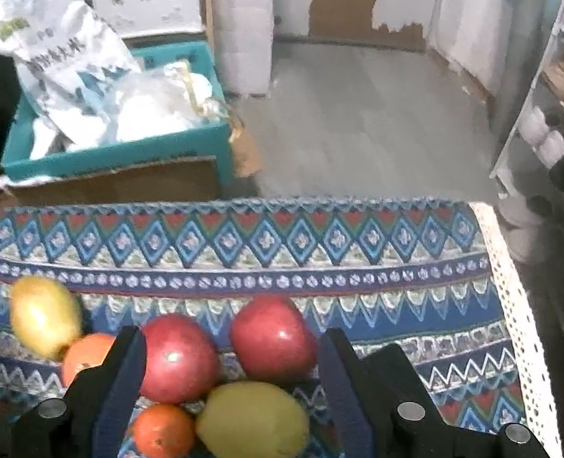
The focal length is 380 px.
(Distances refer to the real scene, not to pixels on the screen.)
Pixel (480, 297) and pixel (130, 179) are 486 mm apart.
Looking at pixel (480, 297) and pixel (10, 78), the camera sits closer to pixel (480, 297).
Pixel (199, 365) appears at a camera distance of 249 mm.
Going straight from pixel (10, 78) to pixel (258, 102) covers 794 mm.
Measured in 3D, the distance from pixel (411, 86) to pixel (199, 365) is 1406 mm.
The depth at pixel (130, 179) is 536 mm.
The distance from the camera to pixel (258, 102) is 1188 mm.
